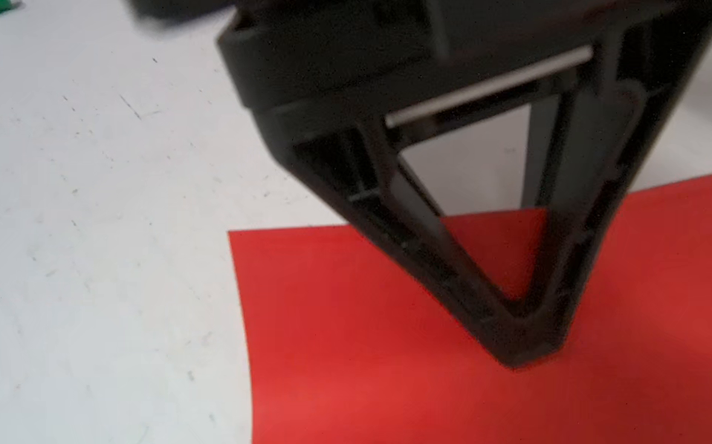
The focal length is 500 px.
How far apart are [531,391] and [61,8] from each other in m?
0.245

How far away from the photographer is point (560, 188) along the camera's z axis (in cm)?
9.3

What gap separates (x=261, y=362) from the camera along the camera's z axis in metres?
0.115

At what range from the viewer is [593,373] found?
0.370ft

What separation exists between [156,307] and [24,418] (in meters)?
0.034

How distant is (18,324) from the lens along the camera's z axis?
13.2 cm

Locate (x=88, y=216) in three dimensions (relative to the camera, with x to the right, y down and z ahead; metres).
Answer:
(-0.079, -0.002, 0.153)

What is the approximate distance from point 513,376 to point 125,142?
0.461ft

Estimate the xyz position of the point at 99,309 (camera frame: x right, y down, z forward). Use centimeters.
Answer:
(-6.5, 2.1, 13.3)

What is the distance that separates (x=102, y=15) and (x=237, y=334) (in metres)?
0.171

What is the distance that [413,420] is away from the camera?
111mm

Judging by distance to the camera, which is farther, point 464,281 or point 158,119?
point 158,119

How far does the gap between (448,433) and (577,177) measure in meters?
0.057

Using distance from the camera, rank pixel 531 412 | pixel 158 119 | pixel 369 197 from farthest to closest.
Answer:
pixel 158 119 → pixel 531 412 → pixel 369 197

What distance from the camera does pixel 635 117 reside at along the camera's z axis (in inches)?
2.83

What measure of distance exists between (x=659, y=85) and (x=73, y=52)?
0.215 m

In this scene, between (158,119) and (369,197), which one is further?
(158,119)

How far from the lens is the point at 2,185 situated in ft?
0.532

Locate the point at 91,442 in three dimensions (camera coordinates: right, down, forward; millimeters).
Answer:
(-57, 44, 113)

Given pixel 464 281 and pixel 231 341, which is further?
pixel 231 341

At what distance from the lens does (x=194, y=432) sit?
11.3 cm

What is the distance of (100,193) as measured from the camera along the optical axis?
0.520 ft

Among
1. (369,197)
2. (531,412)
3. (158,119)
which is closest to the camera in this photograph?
(369,197)
